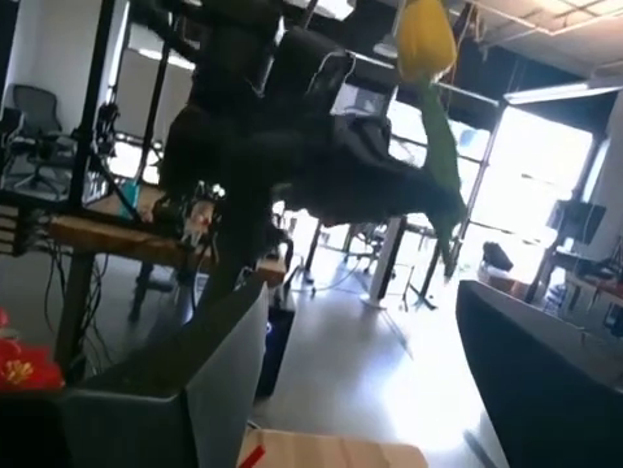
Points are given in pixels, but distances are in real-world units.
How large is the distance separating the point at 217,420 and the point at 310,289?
12.784ft

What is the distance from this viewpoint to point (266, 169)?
25.3cm

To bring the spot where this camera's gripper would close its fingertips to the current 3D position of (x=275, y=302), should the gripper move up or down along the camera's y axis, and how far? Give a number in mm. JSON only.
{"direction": "down", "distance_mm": 327}

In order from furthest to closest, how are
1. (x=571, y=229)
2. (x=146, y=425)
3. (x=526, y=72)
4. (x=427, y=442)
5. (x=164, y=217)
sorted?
1. (x=526, y=72)
2. (x=571, y=229)
3. (x=427, y=442)
4. (x=164, y=217)
5. (x=146, y=425)

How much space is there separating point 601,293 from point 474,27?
2838 mm

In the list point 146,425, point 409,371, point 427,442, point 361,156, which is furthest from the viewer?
point 409,371

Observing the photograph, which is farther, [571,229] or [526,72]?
[526,72]

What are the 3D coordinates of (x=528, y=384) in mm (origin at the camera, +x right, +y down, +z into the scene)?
(40, 27, 74)

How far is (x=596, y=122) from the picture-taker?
422.9 centimetres

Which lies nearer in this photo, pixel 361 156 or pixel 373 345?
pixel 361 156

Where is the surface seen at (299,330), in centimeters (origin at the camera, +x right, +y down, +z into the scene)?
(-8.4, 69.1, 303.0)

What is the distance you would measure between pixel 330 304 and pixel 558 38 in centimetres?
327.6

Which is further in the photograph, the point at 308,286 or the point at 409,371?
the point at 308,286

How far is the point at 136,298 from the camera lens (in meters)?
2.705

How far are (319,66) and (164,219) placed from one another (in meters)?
1.342

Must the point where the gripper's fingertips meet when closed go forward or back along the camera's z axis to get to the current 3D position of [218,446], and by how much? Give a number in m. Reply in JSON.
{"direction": "back", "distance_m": 0.040}

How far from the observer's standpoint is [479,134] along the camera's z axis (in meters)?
4.410

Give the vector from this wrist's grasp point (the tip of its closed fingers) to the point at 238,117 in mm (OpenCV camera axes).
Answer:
(-67, -99, 189)

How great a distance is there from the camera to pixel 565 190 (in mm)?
4350

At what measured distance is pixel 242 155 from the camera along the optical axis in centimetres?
26.6

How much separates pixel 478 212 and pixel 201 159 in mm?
4651

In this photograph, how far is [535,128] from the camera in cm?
433.0

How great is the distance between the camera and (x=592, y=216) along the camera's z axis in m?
3.480

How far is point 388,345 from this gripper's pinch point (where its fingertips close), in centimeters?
320.8

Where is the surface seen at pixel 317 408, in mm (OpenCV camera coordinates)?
(33, 902, 2180)

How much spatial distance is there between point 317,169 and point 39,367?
173mm

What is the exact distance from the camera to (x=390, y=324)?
3563 mm
